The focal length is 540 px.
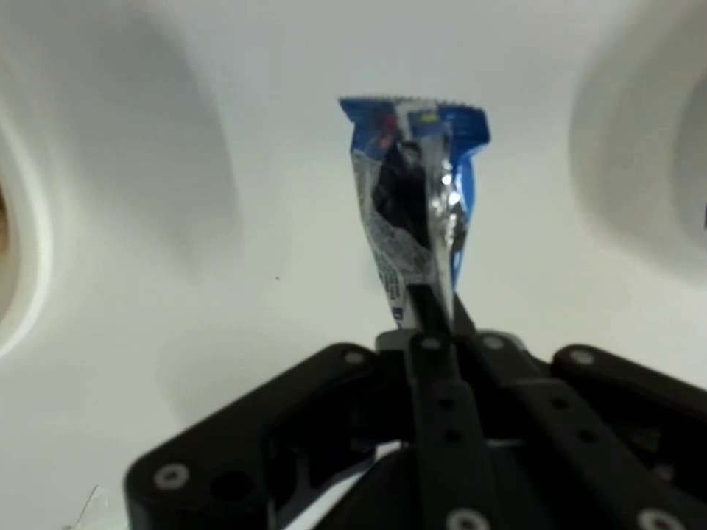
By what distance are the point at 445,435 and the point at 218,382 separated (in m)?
0.217

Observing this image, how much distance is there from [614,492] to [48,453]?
34.1 cm

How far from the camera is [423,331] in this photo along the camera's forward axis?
0.449 feet

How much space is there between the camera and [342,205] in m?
0.229

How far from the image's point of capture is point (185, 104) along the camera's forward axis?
0.209 metres

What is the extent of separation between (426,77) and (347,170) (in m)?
0.047

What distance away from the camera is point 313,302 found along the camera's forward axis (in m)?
0.256

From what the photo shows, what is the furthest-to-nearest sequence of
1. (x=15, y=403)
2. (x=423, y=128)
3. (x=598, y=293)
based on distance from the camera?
(x=15, y=403), (x=598, y=293), (x=423, y=128)

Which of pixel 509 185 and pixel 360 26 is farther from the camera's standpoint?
pixel 509 185

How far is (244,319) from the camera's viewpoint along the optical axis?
0.263 meters

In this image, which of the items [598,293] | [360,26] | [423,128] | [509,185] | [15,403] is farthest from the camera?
[15,403]

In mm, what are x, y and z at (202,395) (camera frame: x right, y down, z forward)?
(-82, 71, 291)

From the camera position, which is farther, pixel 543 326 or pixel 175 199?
pixel 543 326

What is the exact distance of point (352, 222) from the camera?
0.233m

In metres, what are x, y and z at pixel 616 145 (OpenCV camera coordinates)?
(0.100, -0.046, 0.211)

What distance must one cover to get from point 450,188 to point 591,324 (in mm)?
150

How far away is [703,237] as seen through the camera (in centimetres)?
22.9

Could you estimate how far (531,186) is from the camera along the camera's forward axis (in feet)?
0.726

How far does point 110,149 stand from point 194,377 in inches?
4.97

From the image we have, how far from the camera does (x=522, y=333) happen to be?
0.260 metres

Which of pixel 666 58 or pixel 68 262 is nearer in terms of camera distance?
pixel 666 58

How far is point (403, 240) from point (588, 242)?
11.8 cm

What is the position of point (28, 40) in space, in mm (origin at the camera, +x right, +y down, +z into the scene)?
(-122, -84, 198)
